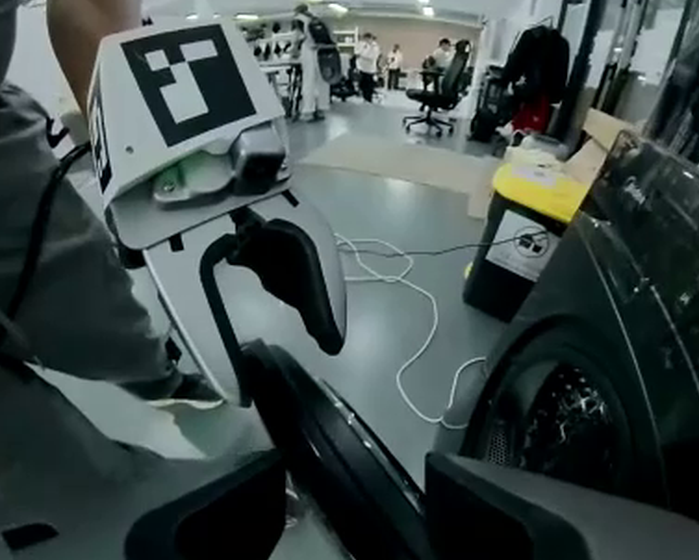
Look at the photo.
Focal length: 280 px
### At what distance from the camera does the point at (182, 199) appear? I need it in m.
approximately 0.131 meters

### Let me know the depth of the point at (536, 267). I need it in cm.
approximately 92.9 centimeters

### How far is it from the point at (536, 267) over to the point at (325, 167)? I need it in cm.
approximately 183.4 centimeters

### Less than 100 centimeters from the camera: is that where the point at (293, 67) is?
no

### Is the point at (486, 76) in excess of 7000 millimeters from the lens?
no

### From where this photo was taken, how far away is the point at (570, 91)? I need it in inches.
approximately 83.9 inches

